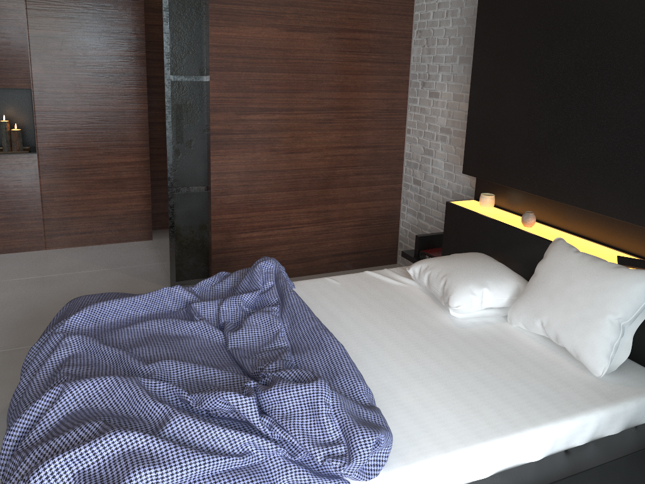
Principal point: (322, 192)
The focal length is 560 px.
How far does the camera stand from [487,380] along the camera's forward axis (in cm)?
206

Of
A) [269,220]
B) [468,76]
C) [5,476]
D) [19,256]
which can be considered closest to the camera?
[5,476]

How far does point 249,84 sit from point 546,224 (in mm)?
2032

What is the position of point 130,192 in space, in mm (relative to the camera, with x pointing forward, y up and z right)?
(4725, -2, -1634)

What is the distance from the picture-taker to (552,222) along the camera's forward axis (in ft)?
9.61

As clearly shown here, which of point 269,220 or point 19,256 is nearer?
point 269,220

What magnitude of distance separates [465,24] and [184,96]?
6.16 feet

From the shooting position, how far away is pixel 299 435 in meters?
1.51

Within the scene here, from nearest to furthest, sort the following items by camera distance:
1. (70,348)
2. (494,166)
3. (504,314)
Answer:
(70,348), (504,314), (494,166)

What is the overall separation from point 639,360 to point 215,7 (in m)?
2.97

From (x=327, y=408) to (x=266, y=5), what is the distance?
9.13 ft

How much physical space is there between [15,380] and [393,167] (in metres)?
2.82

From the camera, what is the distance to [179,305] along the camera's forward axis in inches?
95.6

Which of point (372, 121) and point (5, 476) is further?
point (372, 121)

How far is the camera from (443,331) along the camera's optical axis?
2.44m

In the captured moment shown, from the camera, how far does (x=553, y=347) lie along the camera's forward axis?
2326 mm

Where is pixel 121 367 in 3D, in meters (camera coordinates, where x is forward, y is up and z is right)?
(1.85, -0.58, -0.67)

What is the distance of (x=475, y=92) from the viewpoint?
10.6 feet

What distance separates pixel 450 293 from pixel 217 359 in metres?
1.11

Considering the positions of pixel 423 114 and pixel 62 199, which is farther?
pixel 62 199

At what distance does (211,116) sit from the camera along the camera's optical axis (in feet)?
11.9

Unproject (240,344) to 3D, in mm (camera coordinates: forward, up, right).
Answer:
(2102, -574, -308)

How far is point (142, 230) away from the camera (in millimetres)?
4840
